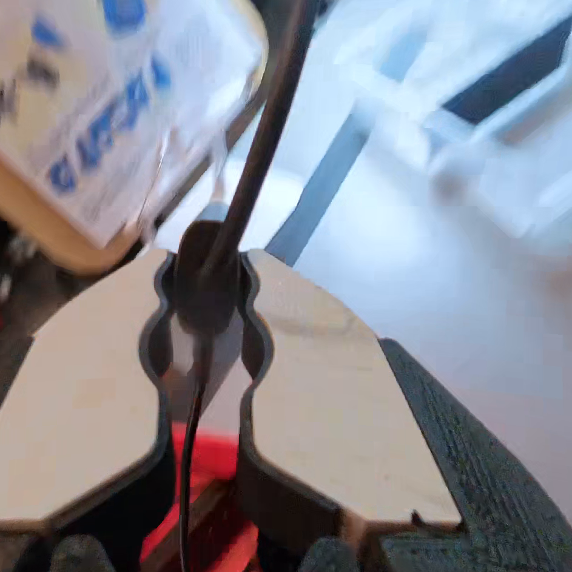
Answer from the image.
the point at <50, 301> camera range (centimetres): 172
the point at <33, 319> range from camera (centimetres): 170
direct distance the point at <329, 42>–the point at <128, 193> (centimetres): 50
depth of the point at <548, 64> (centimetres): 60
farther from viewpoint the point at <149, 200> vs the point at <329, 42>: point at <329, 42>
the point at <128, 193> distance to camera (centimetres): 47
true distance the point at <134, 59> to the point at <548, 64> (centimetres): 46
